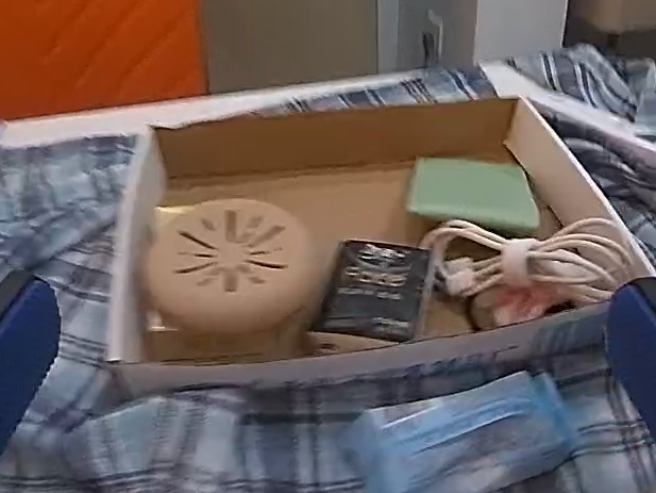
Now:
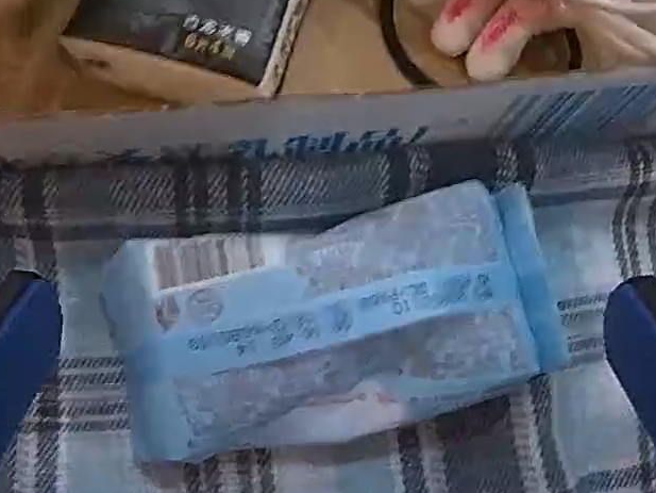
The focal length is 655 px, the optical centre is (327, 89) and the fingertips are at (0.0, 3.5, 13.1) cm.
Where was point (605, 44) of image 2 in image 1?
[579, 300]
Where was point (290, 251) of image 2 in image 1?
[443, 401]
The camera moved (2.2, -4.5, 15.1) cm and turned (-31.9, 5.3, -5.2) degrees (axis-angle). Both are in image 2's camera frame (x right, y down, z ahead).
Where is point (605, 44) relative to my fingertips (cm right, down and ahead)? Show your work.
In image 1: (579, 300)
Lens distortion: too large to triangulate
Depth: about 14.5 cm
Right of the camera: about 6.6 cm
Down from the camera: about -1.1 cm
From the fingertips = (right, down, depth) - fingertips = (6.6, -1.1, 14.5) - (0.0, 3.5, 13.1) = (6.6, -4.6, 1.4) cm
Is that point where the fingertips would close? no
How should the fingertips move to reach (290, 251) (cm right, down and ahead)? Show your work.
In image 1: (443, 401)
Lens distortion: too large to triangulate
Depth: about 10.7 cm
Right of the camera = (x - centre x) * depth / focal length = (290 - 327) * 10.7 / 655 = -0.6 cm
Down from the camera = (y - centre y) * depth / focal length = (251 - 89) * 10.7 / 655 = 2.6 cm
From the fingertips = (right, down, depth) - fingertips = (-0.6, 2.6, 10.7) - (0.0, 3.5, 13.1) = (-0.6, -0.9, -2.4) cm
Is that point where the fingertips would close? maybe
